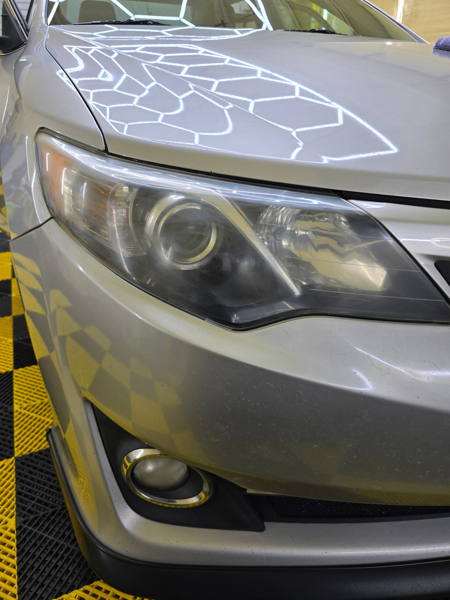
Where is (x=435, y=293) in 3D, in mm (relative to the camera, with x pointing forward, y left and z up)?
(627, -292, 9)

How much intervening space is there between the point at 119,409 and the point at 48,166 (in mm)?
429

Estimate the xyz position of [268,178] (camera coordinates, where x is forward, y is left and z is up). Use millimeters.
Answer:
(655, -63, 176)

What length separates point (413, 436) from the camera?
1.93ft

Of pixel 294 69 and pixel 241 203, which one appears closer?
pixel 241 203

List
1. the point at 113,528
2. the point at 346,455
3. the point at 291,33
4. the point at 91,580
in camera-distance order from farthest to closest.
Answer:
the point at 291,33, the point at 91,580, the point at 113,528, the point at 346,455

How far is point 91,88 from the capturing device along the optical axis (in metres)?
0.82

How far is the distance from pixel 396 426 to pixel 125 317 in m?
0.39

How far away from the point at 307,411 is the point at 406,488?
7.6 inches

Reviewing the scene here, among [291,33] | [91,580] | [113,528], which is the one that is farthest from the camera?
[291,33]

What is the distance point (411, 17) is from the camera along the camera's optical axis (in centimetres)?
554

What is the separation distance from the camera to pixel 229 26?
1.48 meters

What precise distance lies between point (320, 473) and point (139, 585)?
356 millimetres

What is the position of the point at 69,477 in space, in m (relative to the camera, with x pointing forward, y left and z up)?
(0.82, 0.28, -0.32)

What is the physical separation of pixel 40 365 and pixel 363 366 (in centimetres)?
60

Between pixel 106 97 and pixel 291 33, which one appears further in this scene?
pixel 291 33

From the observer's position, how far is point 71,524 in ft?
3.26

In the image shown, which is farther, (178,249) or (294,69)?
(294,69)

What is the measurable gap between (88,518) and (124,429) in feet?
0.63

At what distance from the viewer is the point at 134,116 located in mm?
736

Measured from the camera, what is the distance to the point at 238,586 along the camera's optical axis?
2.29 feet

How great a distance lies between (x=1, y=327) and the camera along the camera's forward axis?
2010 mm

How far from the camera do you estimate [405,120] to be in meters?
0.76
